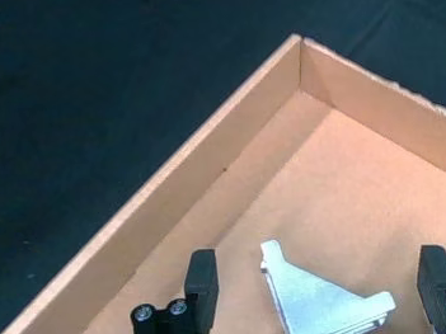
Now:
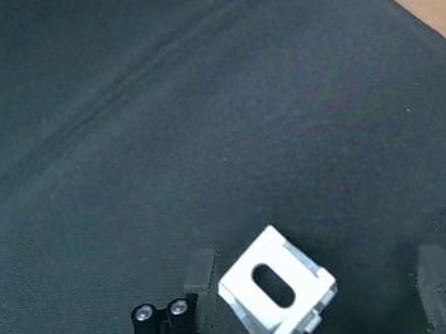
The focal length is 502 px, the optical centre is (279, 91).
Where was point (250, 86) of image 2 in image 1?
out of view
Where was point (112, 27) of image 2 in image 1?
out of view
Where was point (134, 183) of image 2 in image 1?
out of view
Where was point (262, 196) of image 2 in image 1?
out of view
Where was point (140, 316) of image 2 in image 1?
on the gripper
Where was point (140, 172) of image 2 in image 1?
out of view
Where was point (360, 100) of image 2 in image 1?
out of view
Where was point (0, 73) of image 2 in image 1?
out of view
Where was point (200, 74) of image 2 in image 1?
out of view
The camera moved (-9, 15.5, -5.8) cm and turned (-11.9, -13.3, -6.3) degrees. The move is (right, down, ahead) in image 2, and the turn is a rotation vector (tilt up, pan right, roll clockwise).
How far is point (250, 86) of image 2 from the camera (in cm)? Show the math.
Match in image 1: out of view, so can't triangulate
Estimated depth ≈ 25.6 cm
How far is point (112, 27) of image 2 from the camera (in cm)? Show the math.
Match in image 1: out of view, so can't triangulate
Estimated depth ≈ 28.4 cm
